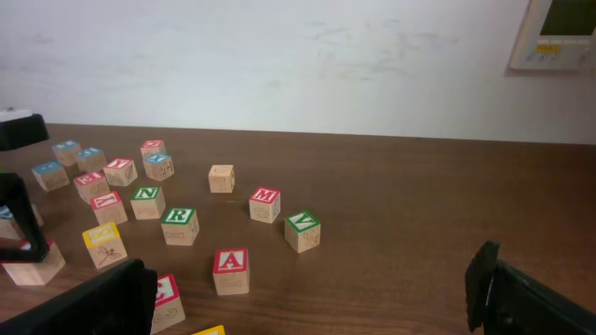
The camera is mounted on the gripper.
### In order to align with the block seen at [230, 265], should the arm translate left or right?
The answer is left.

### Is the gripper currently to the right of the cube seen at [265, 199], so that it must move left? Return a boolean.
True

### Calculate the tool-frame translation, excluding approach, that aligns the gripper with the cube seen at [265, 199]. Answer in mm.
It's 38mm to the left and 118mm down.

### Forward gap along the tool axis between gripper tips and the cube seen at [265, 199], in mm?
246mm ahead.

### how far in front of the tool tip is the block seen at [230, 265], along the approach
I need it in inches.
5.6in from the fingertips.

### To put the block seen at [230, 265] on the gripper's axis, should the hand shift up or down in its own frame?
The gripper should go down.

